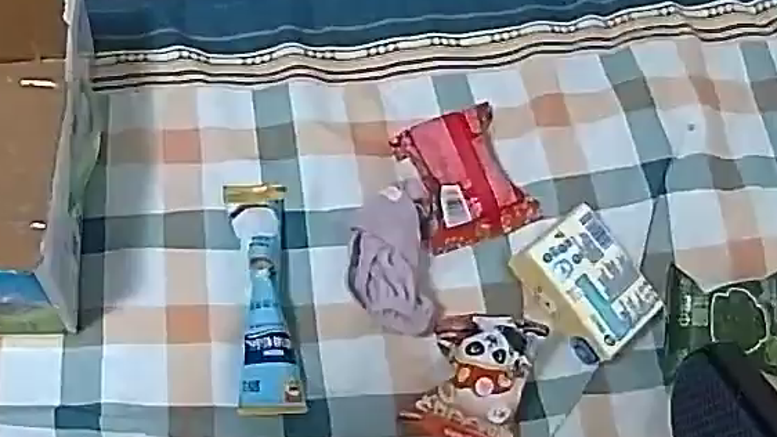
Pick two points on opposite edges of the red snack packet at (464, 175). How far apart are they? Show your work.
Real span ≈ 9.9 cm
Edges: (442, 115), (487, 236)
Apparent span = sqrt((487 - 442)^2 + (236 - 115)^2) = 129 px
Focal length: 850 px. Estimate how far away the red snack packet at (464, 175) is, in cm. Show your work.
Distance from the camera = focal length * real span / apparent span = 850 * 9.9 / 129 = 65.2 cm
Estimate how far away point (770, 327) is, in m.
0.558
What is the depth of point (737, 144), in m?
0.651
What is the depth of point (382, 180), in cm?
64.3
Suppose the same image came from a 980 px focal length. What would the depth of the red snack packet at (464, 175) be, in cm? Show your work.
Distance from the camera = focal length * real span / apparent span = 980 * 9.9 / 129 = 75.2 cm
